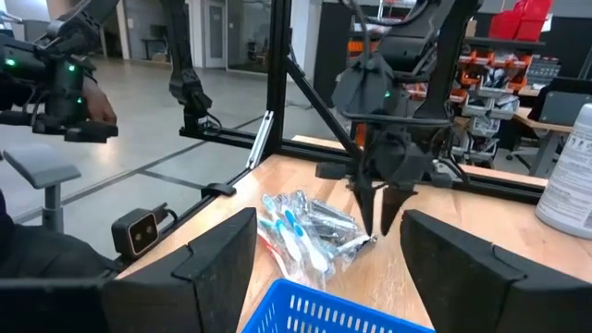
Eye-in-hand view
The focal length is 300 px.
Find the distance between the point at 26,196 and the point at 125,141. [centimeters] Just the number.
131
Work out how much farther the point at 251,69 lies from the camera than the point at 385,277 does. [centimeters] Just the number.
512
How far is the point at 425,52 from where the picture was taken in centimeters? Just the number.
38
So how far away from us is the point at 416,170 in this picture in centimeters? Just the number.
35
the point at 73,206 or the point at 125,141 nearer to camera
point at 73,206
